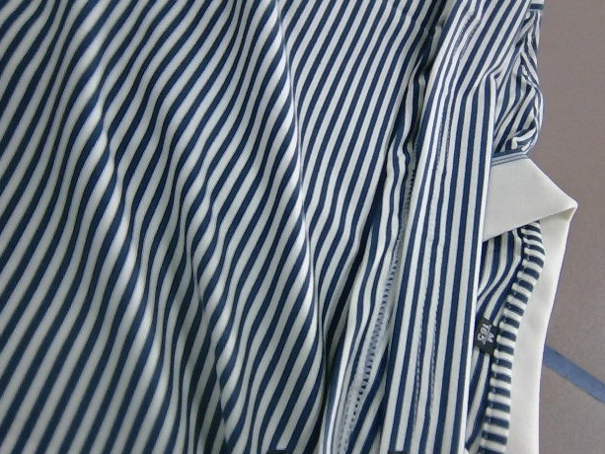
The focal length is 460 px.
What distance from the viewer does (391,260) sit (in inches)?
7.72

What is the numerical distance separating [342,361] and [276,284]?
3.8 centimetres

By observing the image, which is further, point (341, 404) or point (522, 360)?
point (522, 360)

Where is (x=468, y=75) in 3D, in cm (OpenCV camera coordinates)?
(8.6, -7.9, 23.8)

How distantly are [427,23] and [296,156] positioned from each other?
115mm

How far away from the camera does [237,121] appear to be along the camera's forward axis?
19.1 centimetres

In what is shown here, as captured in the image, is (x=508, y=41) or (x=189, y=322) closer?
(x=189, y=322)

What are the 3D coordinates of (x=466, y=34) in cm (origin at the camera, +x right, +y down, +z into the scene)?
(8.6, -10.2, 24.1)

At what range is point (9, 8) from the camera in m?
0.169

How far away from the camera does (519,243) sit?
226mm

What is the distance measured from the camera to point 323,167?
0.201 meters

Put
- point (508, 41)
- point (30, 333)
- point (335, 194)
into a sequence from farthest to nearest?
point (508, 41), point (335, 194), point (30, 333)

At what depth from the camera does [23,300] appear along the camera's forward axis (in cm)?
14.7

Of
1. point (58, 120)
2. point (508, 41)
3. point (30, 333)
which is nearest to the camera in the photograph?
point (30, 333)

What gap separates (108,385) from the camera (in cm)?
15.0

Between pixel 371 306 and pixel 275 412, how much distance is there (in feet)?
0.180

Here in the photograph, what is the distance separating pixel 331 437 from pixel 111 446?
0.248ft

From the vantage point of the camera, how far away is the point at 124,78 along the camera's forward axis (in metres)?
0.178

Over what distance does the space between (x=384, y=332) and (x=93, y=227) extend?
0.117m

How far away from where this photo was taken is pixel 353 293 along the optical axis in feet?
0.598

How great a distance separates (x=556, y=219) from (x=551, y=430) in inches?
4.12

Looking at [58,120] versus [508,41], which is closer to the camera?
[58,120]

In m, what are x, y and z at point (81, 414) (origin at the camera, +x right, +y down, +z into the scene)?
(-0.071, 0.060, 0.146)
